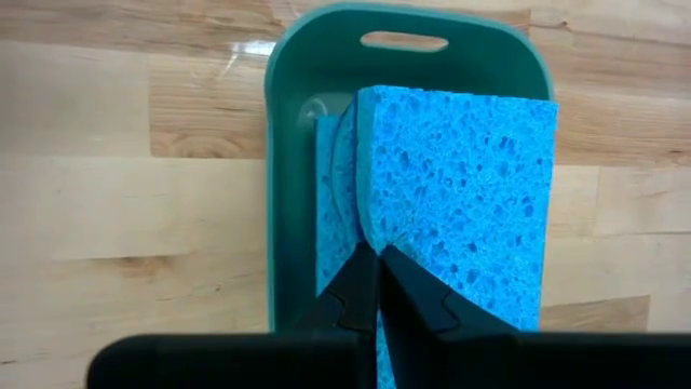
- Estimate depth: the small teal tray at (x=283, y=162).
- Around 16.2 centimetres.
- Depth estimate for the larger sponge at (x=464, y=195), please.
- Around 10.4 centimetres.
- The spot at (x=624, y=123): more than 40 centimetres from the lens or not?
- No.
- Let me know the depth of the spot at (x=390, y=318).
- Around 8.5 centimetres.
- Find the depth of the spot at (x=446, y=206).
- Around 10.4 centimetres.
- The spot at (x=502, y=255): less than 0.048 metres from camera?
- No.
